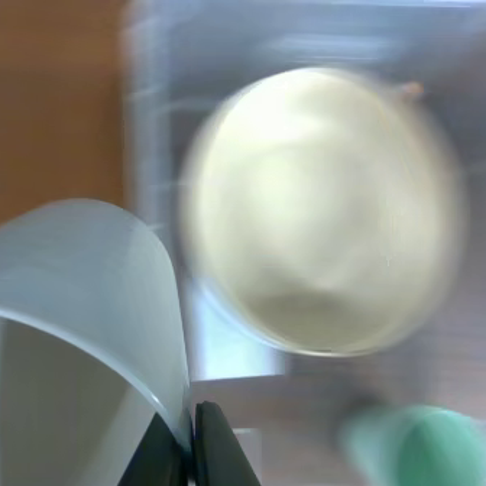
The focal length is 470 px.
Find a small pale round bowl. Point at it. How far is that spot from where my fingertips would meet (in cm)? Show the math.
Where the fingertips would meet: pixel (189, 428), depth: about 9.5 cm
Small pale round bowl: pixel (323, 203), depth: about 38.5 cm
Ahead = object depth - fingertip depth = 38.5 - 9.5 = 29.0 cm
Right of the fingertips: about 10.7 cm
Down from the fingertips: about -8.2 cm
Distance = sqrt(ahead^2 + right^2 + down^2) = sqrt(29.0^2 + 10.7^2 + (-8.2)^2) = 32.0 cm
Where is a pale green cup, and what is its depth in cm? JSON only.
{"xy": [418, 449], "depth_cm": 32.0}
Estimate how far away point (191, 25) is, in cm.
41.7
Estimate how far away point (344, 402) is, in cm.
39.0
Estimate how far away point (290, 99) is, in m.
0.346
